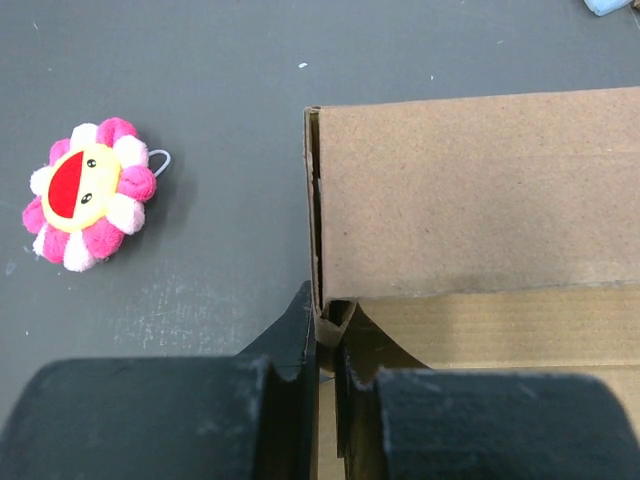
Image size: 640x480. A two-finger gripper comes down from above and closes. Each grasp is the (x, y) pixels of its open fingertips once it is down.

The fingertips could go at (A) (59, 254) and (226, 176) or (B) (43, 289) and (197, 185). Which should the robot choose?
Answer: B

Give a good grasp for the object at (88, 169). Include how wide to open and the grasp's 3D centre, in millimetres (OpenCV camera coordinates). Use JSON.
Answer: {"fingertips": [[47, 284], [151, 112]], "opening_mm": 90, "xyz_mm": [-102, -21, 177]}

